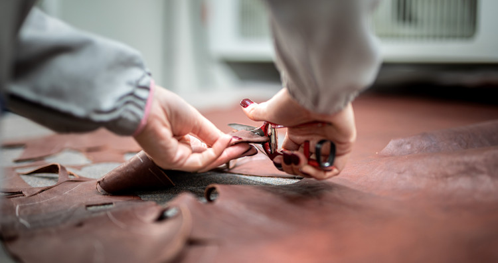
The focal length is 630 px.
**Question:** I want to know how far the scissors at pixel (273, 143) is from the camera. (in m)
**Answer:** 0.907 metres.

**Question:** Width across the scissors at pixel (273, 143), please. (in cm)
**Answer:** 6.2 centimetres.

